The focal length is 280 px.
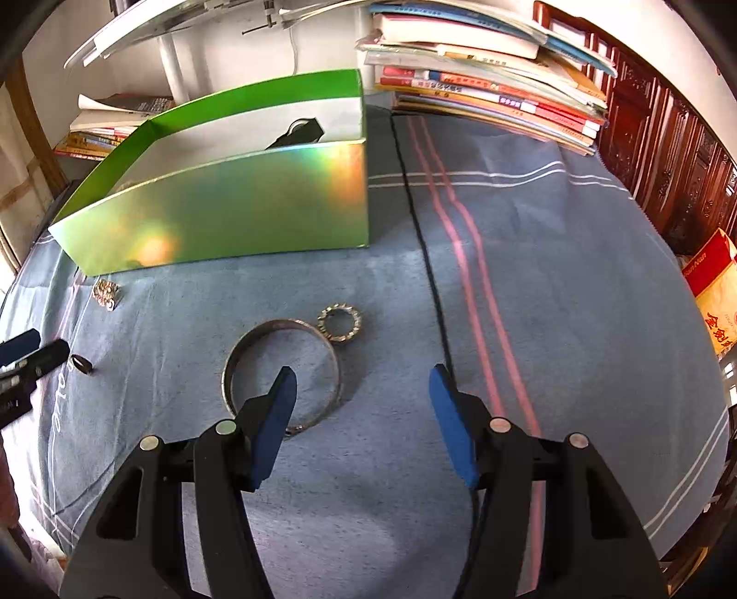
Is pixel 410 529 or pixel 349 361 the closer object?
pixel 410 529

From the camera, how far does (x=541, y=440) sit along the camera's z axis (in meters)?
0.069

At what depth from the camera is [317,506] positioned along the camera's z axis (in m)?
0.097

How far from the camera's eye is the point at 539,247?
171mm

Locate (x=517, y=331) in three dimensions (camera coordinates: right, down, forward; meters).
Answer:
(0.084, 0.018, 0.140)

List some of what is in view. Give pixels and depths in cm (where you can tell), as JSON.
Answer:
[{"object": "blue towel", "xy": [553, 275], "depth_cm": 15.9}, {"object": "metal bangle", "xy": [228, 377]}, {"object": "green box", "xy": [221, 216], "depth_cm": 14.4}, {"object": "small dark ring", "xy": [81, 364]}]

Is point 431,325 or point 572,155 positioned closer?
point 431,325

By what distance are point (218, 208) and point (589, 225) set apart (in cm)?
28.6

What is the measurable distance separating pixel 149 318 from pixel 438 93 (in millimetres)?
382

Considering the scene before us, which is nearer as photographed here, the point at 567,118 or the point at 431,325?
the point at 431,325

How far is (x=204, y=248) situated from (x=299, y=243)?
6.6 centimetres

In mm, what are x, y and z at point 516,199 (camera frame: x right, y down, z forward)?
(124, -81, 197)

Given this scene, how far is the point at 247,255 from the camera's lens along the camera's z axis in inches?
6.96

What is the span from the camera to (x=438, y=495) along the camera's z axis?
0.322 feet

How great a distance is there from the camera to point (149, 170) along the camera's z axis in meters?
0.250

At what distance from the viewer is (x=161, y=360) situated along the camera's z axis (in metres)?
0.137

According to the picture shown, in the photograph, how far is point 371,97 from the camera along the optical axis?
1.094ft
